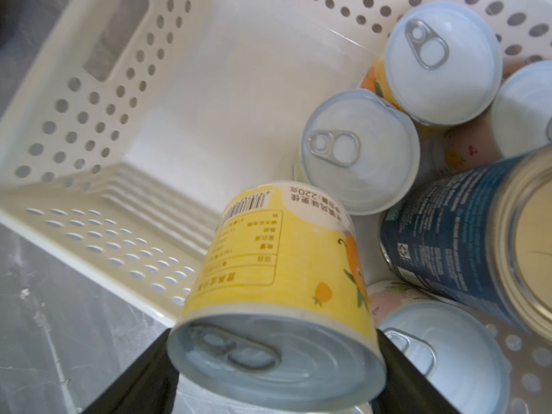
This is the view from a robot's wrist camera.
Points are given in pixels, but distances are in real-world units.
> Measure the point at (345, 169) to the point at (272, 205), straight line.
73 mm
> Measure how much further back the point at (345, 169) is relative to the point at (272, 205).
53 mm
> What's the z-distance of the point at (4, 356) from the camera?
197 mm
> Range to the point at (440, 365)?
137 mm
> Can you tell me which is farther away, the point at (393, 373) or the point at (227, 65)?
the point at (227, 65)
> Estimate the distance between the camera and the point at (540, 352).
138 mm
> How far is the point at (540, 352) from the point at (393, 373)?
134 mm
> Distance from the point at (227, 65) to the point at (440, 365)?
263 mm
